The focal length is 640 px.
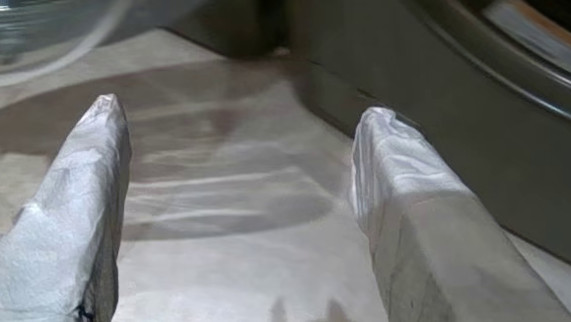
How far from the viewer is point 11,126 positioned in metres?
0.955

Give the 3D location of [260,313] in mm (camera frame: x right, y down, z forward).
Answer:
(-33, 190, 813)

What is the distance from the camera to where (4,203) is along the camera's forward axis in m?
0.901

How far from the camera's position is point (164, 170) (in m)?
0.903

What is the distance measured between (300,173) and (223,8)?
0.798 ft

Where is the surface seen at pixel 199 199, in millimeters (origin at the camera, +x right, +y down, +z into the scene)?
(-120, 51, 881)

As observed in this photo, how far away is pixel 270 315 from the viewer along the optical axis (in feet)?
2.657

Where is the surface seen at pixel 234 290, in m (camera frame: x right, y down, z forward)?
(-0.068, 0.166, 0.826)

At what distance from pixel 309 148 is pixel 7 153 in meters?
0.456

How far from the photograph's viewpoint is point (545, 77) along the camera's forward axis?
587mm

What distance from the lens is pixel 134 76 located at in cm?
97.1

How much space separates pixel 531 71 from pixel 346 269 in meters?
0.343

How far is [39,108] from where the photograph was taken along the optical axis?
0.965 m

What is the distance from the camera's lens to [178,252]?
0.852m

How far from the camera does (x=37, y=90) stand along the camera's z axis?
97.1cm
